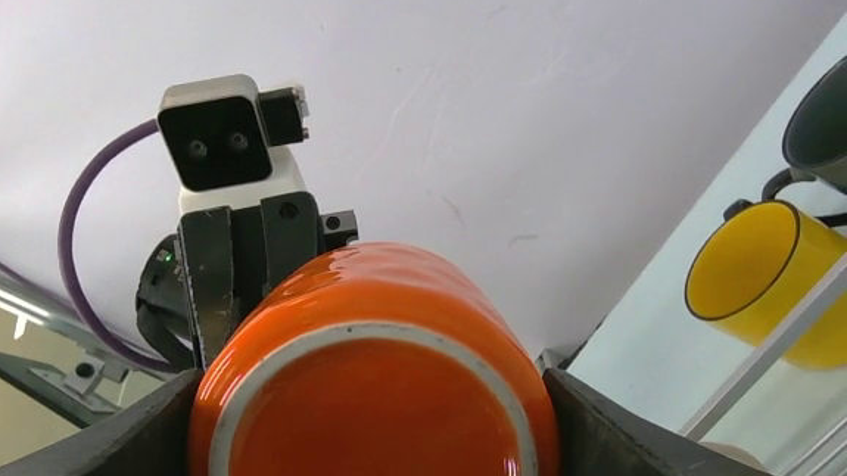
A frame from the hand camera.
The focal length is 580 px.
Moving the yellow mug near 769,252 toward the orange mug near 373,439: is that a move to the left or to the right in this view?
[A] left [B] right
[A] left
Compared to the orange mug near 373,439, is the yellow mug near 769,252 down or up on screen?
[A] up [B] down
[A] up
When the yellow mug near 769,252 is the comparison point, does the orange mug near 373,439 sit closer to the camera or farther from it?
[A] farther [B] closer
[B] closer
